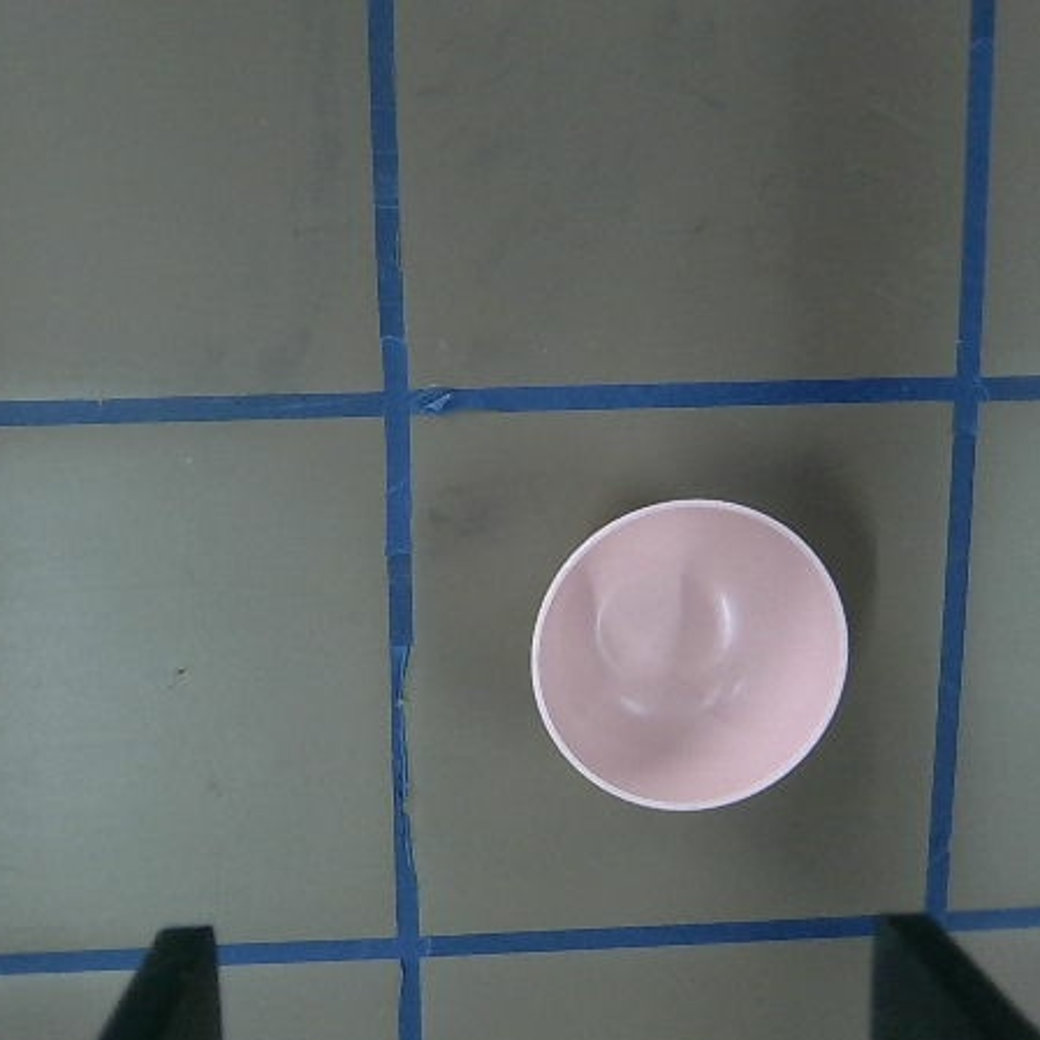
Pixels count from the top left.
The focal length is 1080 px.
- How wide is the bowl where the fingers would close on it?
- The real width of the bowl is roughly 4.7 inches.
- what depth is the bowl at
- In camera coordinates, the bowl has a depth of 17.8 inches.
